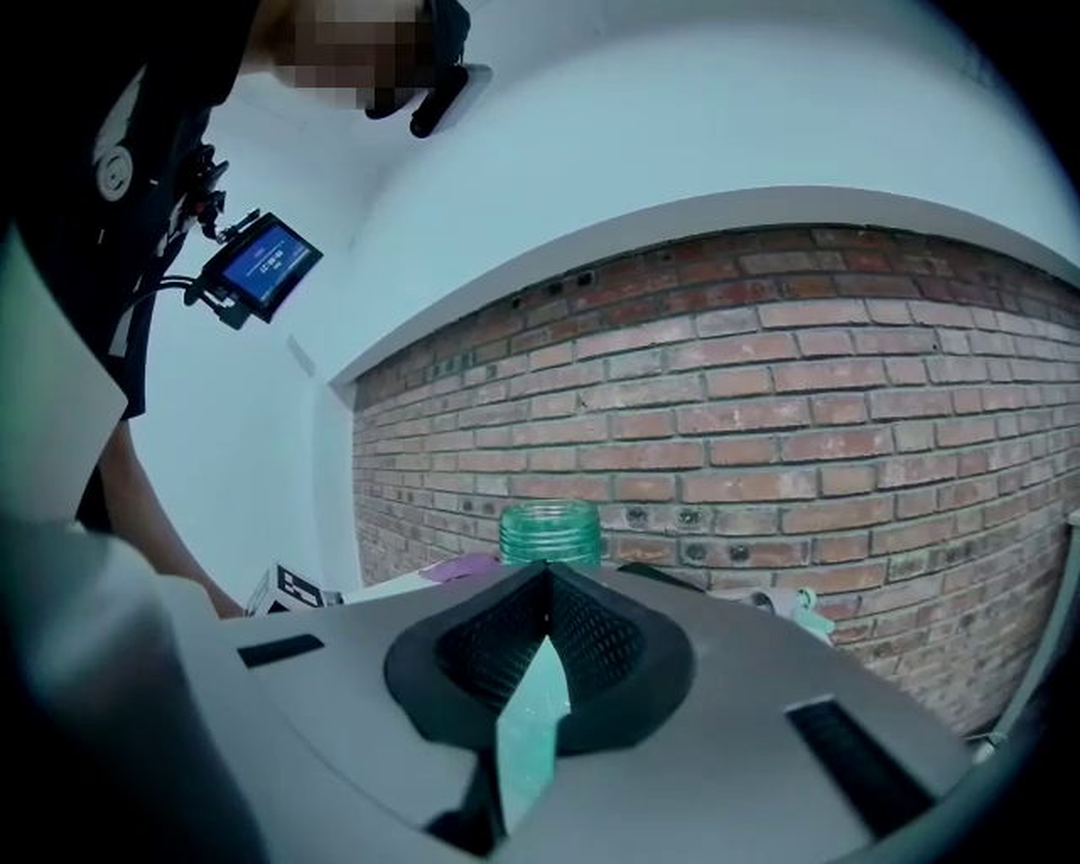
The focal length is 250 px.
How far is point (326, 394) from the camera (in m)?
1.07
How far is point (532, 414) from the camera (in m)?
0.58
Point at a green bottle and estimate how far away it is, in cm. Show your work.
Position in the image: (534, 529)
Edge pixels: (500, 531), (599, 533)
Size in pixels = √((599 − 500)² + (533 − 531)²) = 99 px
Actual size ≈ 5.9 cm
Distance = focal length × actual size / size in pixels = 250 × 5.9 / 99 = 14.9 cm
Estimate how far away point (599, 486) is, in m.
0.49
